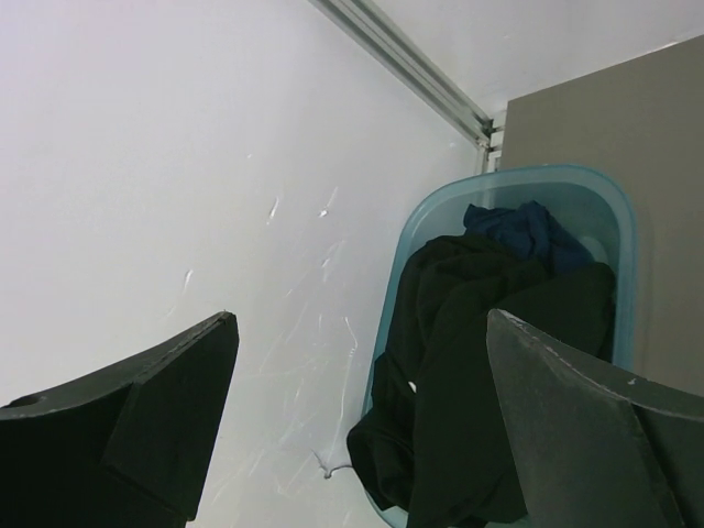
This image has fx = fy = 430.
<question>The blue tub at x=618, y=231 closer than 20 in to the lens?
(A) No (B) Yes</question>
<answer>B</answer>
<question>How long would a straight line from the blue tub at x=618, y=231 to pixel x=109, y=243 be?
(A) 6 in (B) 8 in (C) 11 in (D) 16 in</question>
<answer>D</answer>
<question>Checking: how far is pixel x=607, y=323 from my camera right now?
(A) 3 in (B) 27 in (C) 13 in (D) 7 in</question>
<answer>C</answer>
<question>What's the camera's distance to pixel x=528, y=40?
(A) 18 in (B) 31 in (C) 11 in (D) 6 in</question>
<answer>A</answer>
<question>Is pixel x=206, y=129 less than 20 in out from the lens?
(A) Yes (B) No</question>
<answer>A</answer>
